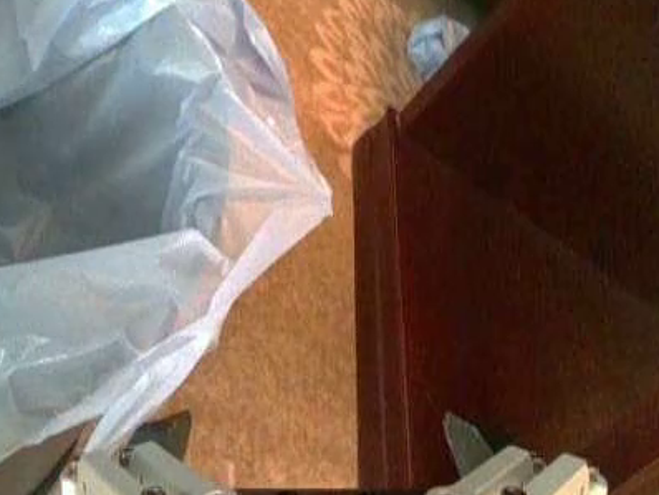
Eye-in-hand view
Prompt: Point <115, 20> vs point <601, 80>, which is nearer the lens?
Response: Point <115, 20>.

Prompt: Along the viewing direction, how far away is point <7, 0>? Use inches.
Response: Approx. 9.9 in.

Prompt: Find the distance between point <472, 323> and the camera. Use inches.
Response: Approx. 25.6 in.

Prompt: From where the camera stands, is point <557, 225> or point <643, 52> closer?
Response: Point <643, 52>.

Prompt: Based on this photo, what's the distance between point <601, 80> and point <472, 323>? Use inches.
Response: Approx. 10.0 in.

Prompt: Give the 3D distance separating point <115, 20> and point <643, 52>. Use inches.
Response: Approx. 22.8 in.

